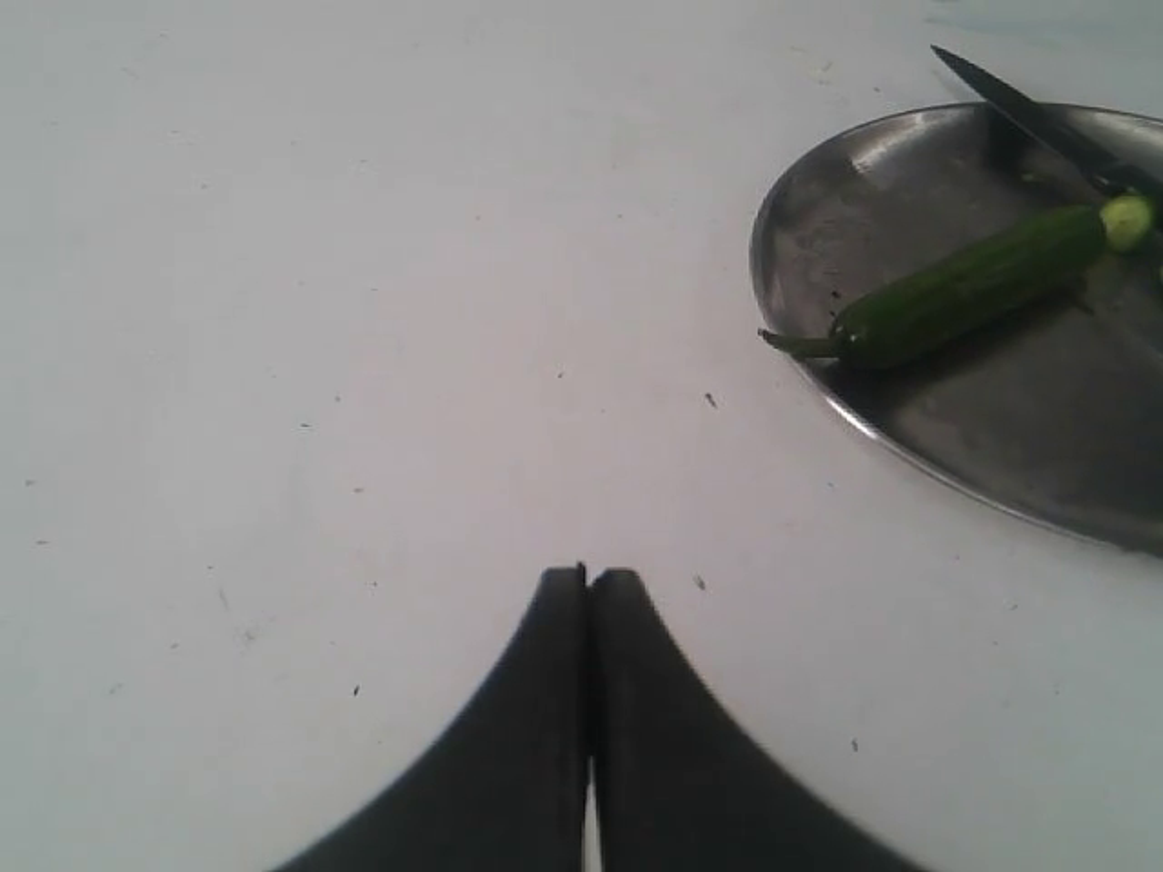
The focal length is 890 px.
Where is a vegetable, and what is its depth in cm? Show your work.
Position in the image: (918, 313)
Edge pixels: (950, 257), (978, 326)
Size in pixels = √((978 − 950)² + (326 − 257)²) = 74 px
True size ≈ 2.8 cm
Distance from the camera = focal length × true size ÷ size in pixels = 890 × 2.8 ÷ 74 = 33.7 cm
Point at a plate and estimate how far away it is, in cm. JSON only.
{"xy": [1036, 416], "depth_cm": 31.6}
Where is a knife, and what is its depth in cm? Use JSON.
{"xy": [1113, 177], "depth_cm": 39.8}
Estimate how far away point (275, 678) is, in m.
0.250
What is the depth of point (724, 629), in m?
0.258
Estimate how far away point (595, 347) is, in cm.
35.3
